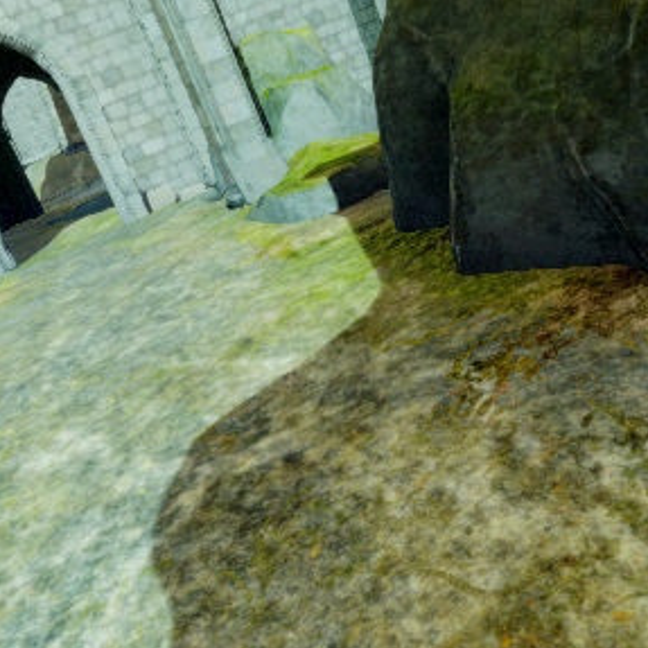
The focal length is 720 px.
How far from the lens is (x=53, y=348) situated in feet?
27.6

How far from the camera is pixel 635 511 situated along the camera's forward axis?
119 inches

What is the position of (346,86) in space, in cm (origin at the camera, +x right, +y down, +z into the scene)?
(40, -442, 1279)

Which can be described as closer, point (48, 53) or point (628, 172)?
point (628, 172)

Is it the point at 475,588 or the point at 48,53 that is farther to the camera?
the point at 48,53

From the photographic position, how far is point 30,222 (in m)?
24.4

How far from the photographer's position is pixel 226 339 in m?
6.55

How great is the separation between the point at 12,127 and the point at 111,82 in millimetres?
37165

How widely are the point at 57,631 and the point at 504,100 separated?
4386 mm

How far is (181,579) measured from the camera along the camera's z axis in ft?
12.3

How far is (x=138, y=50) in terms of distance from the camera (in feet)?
48.3

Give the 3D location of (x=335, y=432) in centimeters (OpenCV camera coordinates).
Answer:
(6, 60, 444)

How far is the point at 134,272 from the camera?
10572mm

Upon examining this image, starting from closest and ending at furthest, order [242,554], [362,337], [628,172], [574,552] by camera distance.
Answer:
[574,552]
[242,554]
[628,172]
[362,337]

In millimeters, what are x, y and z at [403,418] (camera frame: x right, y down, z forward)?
(450, 507, 4282)

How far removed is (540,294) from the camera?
5025 mm

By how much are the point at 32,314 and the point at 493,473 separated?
856 centimetres

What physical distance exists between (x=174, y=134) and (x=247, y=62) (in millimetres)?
2955

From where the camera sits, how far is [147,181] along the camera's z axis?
15517mm

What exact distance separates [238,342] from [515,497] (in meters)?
3.49

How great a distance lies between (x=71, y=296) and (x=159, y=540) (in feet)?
23.8

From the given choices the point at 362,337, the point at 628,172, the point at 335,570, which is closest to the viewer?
the point at 335,570

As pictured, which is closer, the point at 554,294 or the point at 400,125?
the point at 554,294
